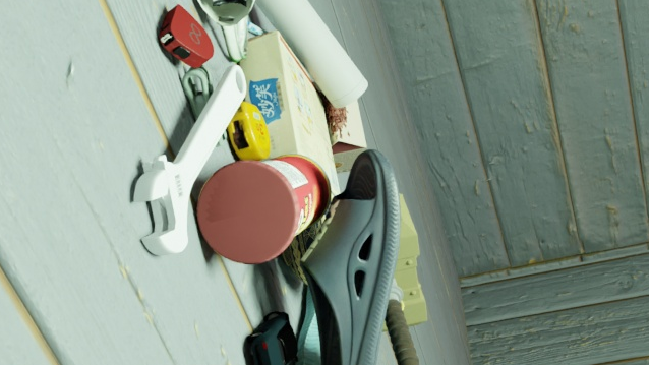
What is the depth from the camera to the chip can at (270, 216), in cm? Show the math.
Edge pixels: (196, 204), (327, 204)
Actual size parallel to the image plane ≈ 12.2 cm
Size in the image = 327 - 196 = 131 px
Focal length ≈ 930 px
Distance from the camera = focal length · actual size / size in the image = 930 · 12.2 / 131 = 86.6 cm
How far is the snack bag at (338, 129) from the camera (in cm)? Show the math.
Edge pixels: (321, 89), (342, 181)
Actual size parallel to the image plane ≈ 13.0 cm
Size in the image = √((342 - 321)² + (181 - 89)²) = 94 px
Distance from the camera = focal length · actual size / size in the image = 930 · 13.0 / 94 = 128.6 cm
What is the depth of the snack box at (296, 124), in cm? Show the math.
Edge pixels: (271, 31), (332, 198)
Actual size parallel to the image plane ≈ 20.9 cm
Size in the image = √((332 - 271)² + (198 - 31)²) = 178 px
Distance from the camera = focal length · actual size / size in the image = 930 · 20.9 / 178 = 109.2 cm
